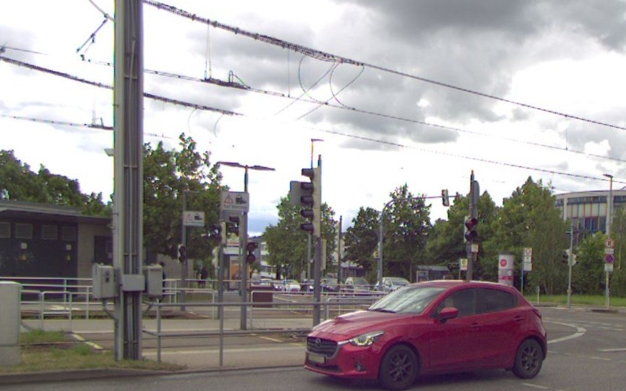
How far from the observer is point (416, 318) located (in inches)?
386

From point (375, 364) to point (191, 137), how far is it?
25.9 meters

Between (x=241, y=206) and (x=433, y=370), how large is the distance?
8.89 m

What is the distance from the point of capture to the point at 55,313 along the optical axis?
19709 mm

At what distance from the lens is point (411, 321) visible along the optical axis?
32.2ft

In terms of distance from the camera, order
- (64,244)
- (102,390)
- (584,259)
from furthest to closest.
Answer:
(584,259) > (64,244) > (102,390)

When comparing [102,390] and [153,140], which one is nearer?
[102,390]

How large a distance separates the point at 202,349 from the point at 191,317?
686 centimetres

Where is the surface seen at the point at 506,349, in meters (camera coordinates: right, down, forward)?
(2.93, 2.23, 10.37)

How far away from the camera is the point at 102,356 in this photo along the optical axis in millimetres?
10698

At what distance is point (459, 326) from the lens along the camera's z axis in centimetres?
994

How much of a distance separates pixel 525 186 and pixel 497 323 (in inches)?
2679

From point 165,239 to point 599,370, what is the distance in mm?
26218

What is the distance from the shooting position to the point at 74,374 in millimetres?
9669

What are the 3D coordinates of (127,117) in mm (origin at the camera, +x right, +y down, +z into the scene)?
(-2903, -1155, 11549)

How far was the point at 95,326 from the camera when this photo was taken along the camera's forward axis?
1634 centimetres

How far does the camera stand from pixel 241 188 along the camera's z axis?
18.4 m

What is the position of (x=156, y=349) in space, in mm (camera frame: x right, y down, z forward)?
(-2846, 2703, 12823)

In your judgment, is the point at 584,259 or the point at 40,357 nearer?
the point at 40,357

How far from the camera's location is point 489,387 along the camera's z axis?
916 cm

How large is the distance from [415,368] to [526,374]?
84.6 inches

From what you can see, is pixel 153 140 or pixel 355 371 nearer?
pixel 355 371

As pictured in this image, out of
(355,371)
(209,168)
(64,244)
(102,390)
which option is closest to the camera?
(102,390)
